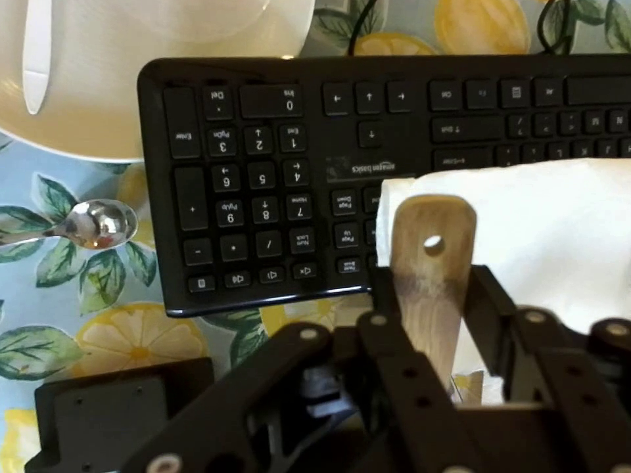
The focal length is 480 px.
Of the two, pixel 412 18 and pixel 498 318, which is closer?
pixel 498 318

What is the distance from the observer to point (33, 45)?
0.265 metres

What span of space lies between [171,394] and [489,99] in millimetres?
254

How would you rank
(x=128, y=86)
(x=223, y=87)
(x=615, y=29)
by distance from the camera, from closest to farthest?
1. (x=223, y=87)
2. (x=128, y=86)
3. (x=615, y=29)

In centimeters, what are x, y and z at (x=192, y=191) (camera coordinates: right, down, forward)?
(-6.4, -2.3, 25.6)

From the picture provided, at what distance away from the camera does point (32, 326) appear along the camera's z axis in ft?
0.965

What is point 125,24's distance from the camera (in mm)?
281

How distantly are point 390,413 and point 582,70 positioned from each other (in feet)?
0.984

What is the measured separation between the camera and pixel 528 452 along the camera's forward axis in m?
0.082

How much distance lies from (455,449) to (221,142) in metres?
0.213

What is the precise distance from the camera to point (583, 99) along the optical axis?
0.982 ft

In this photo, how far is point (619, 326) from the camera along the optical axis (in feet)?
0.380

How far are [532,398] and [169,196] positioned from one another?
0.667 feet

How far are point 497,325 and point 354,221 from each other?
0.151m

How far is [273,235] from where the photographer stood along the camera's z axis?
267mm

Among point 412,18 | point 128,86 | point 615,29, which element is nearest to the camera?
point 128,86

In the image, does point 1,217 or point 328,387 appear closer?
point 328,387

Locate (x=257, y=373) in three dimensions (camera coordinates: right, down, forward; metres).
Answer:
(-0.012, 0.030, 0.105)

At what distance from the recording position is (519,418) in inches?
3.55

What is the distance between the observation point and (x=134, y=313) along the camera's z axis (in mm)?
303

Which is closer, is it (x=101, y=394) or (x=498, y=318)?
(x=498, y=318)

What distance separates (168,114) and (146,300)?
0.119 metres

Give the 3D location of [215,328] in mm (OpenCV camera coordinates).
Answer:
(-64, 59, 311)
